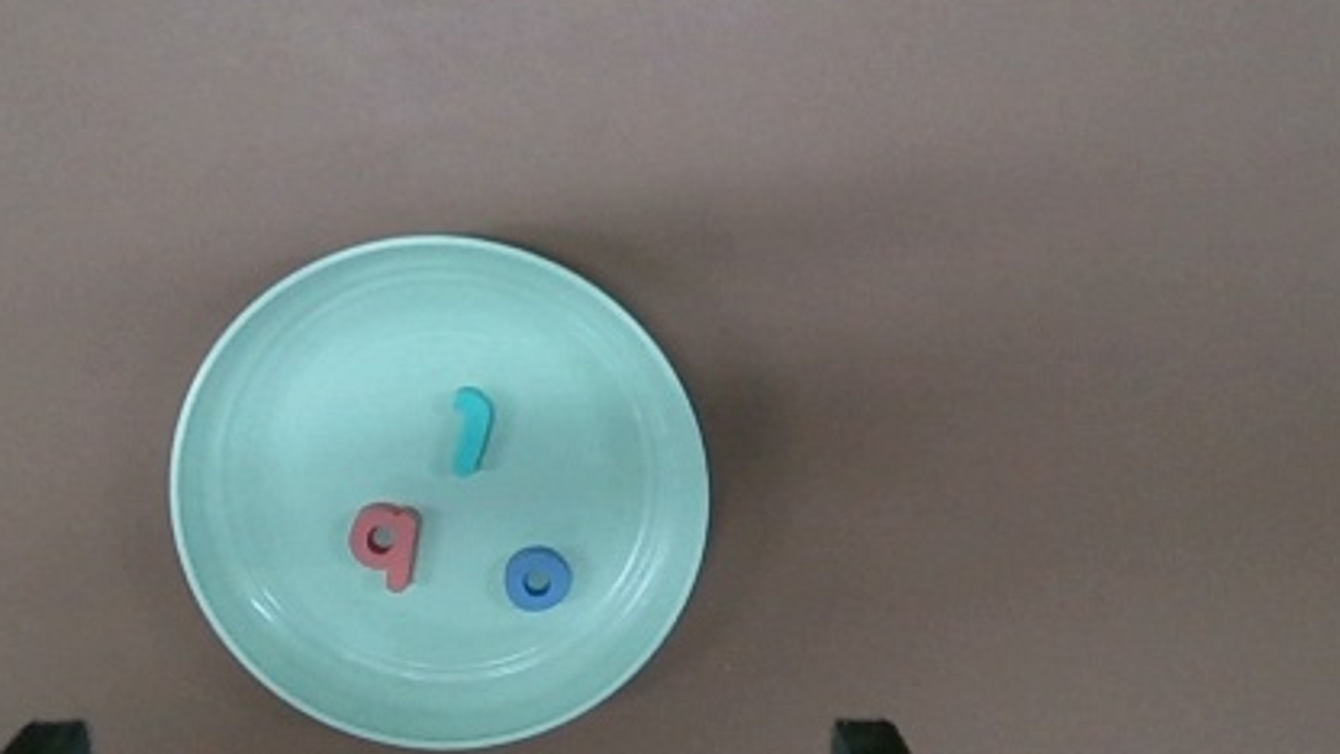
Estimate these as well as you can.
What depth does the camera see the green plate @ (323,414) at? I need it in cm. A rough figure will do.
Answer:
47
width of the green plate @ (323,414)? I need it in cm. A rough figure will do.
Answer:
20
